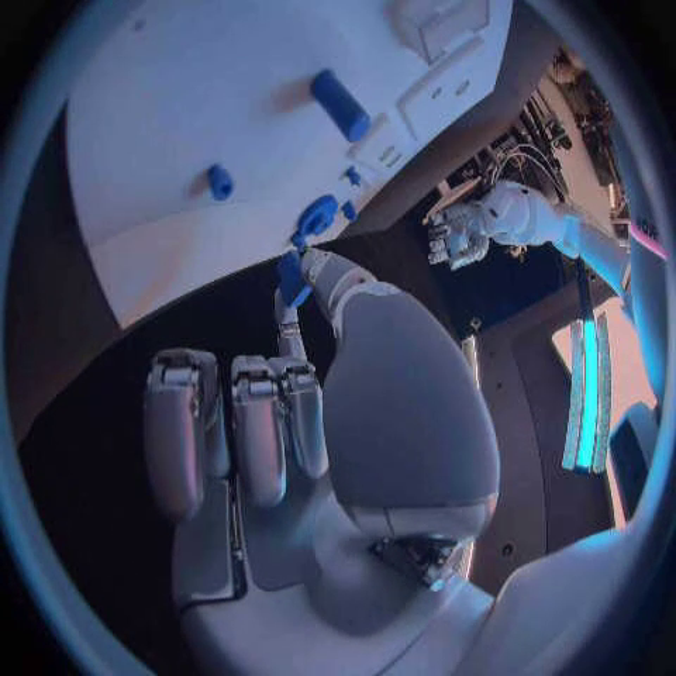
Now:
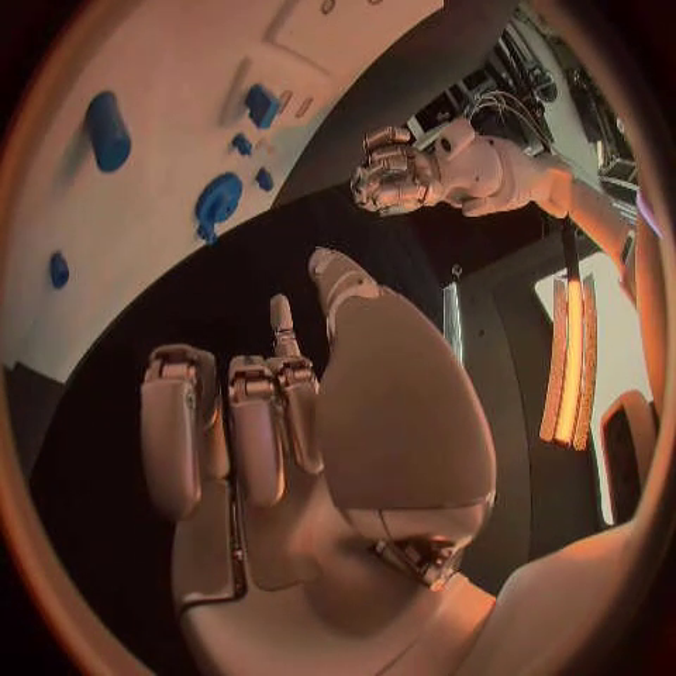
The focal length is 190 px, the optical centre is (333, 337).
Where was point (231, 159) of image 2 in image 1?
[339, 186]
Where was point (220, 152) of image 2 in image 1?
[336, 177]
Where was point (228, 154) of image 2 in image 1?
[339, 180]
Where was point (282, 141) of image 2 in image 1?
[370, 183]
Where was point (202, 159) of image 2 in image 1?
[327, 175]
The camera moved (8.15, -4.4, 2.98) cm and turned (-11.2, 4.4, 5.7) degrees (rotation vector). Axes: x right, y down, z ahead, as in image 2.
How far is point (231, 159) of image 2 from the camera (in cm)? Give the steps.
In image 1: (339, 186)
Lens distortion: too large to triangulate
Depth by eye ~ 14.7 cm
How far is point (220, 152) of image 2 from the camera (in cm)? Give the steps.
In image 1: (336, 177)
Lens distortion: too large to triangulate
Depth by eye ~ 12.6 cm
